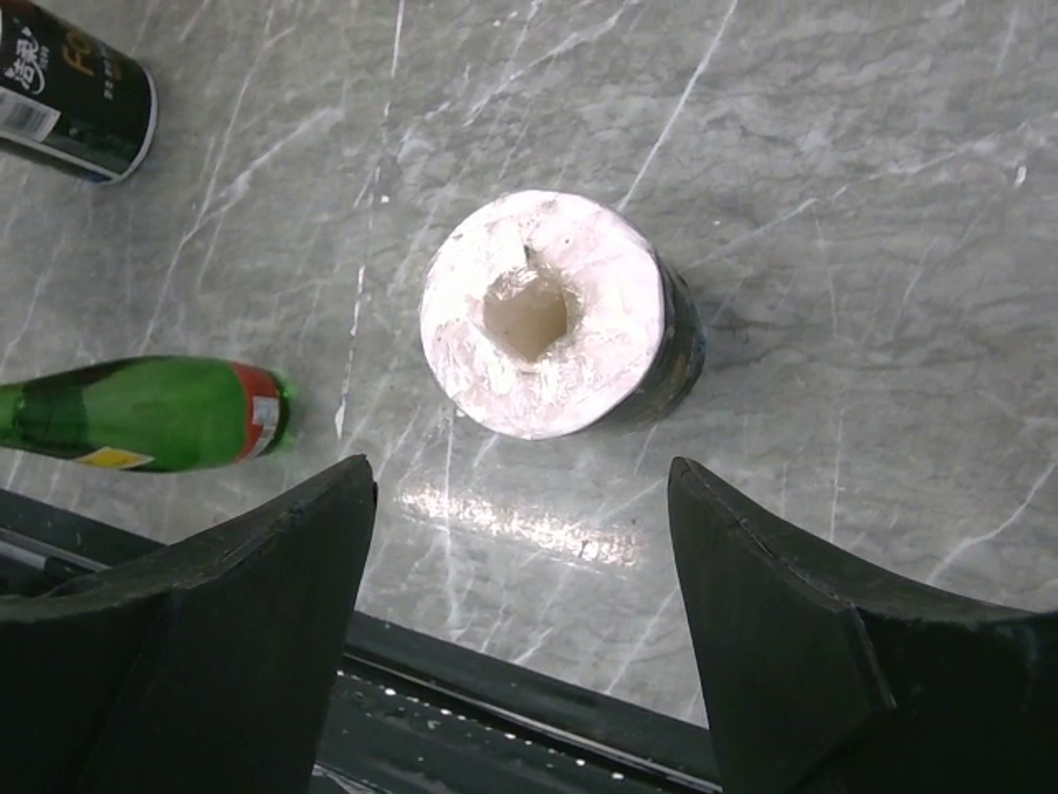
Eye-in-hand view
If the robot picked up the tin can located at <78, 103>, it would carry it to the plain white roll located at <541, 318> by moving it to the right in the frame.
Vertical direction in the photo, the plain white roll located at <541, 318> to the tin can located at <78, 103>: up.
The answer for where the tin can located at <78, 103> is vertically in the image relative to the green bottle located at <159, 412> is up.
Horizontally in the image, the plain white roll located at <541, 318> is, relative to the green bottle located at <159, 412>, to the right.
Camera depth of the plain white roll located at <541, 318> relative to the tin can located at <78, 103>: closer.
